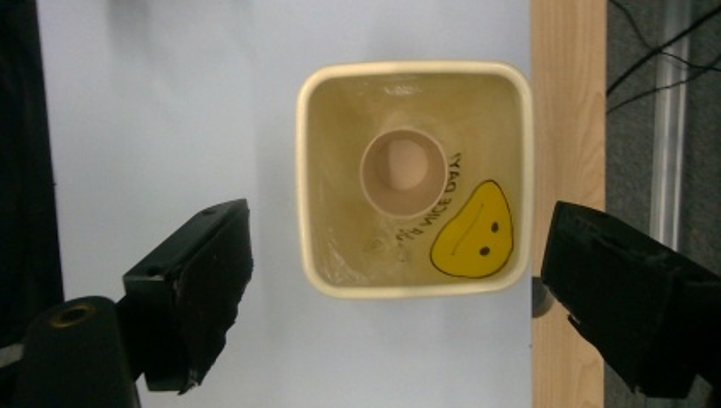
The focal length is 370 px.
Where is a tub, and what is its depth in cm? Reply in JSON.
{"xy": [323, 211], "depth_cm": 27.4}
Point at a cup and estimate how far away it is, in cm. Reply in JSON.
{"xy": [403, 170], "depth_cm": 38.2}
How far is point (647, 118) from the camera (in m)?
1.058
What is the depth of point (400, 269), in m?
0.289
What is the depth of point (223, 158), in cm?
38.5
